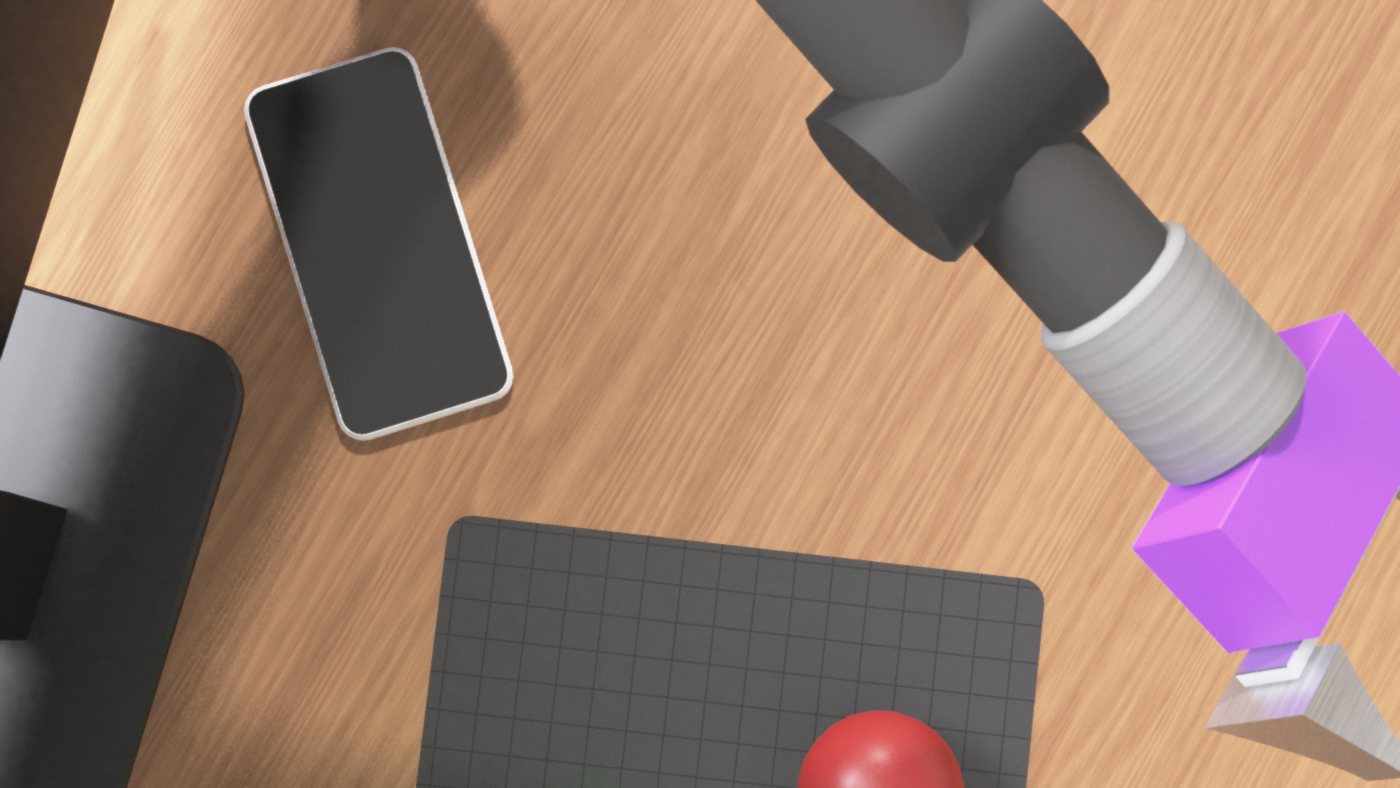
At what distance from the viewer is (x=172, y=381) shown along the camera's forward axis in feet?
3.271

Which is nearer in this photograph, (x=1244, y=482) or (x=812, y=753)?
(x=1244, y=482)

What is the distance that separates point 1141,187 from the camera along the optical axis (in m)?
1.022

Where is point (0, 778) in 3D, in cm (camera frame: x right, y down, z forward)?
(-27.9, 15.4, 98.0)

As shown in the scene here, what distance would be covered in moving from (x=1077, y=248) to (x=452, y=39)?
38.7cm

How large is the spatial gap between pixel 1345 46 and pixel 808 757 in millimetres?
374

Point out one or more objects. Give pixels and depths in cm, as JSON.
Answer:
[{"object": "phone", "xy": [378, 244], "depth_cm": 100.6}]

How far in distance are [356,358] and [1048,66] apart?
39.2cm

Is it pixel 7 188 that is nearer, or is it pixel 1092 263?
pixel 1092 263

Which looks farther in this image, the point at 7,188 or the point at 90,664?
the point at 90,664

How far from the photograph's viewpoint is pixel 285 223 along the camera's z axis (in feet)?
3.300

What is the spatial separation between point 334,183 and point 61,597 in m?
0.200

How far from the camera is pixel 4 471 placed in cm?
99.2

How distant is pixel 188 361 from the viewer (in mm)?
998

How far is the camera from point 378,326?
1002 millimetres

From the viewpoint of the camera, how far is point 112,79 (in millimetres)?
1019

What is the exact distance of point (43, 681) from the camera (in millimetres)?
984

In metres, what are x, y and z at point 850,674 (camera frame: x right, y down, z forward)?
(0.061, 0.114, 0.999)
